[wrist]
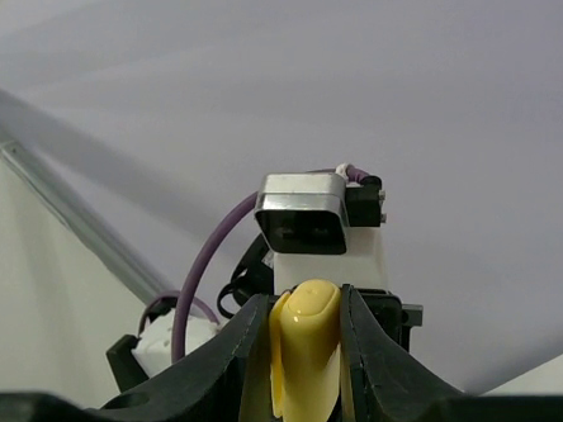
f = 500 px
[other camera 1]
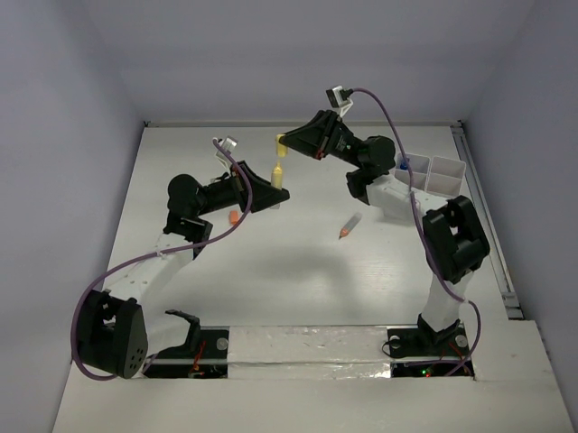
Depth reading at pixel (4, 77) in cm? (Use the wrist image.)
85.2 cm

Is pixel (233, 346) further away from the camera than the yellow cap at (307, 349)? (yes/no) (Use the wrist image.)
no

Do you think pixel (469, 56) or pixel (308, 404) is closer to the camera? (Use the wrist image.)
pixel (308, 404)

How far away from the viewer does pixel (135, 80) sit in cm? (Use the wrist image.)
75.7 cm

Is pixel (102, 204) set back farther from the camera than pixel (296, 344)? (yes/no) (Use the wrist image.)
yes

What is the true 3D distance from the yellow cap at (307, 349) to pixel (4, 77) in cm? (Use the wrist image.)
88.8 cm

